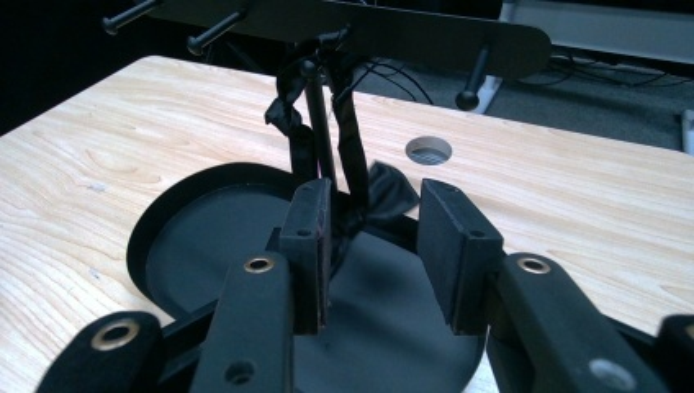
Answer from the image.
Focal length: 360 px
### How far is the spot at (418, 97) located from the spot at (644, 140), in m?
About 0.863 m.

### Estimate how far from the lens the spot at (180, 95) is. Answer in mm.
Maybe 521 mm.

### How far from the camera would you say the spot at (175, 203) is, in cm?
Somewhere near 34.3 cm.

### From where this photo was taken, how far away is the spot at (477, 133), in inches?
The camera is 15.6 in from the spot at (477, 133).

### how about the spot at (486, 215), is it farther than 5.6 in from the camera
yes

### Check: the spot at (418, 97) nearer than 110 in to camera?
yes

